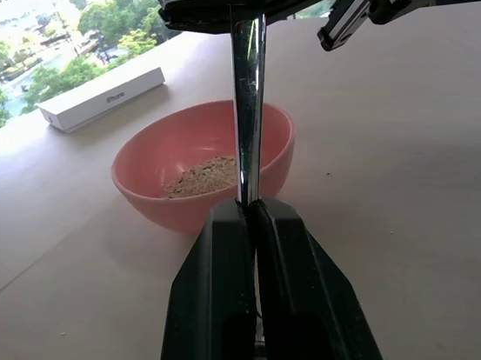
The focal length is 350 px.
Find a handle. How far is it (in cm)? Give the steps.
Location: (246, 102)
Opposite edges: (248, 19), (248, 206)
Size in the image = 206 − 19 = 187 px
Actual size ≈ 5.2 cm
Distance = focal length × actual size ÷ size in the image = 350 × 5.2 ÷ 187 = 9.7 cm
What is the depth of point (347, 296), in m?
0.063
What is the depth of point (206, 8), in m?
0.098
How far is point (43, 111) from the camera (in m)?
0.557
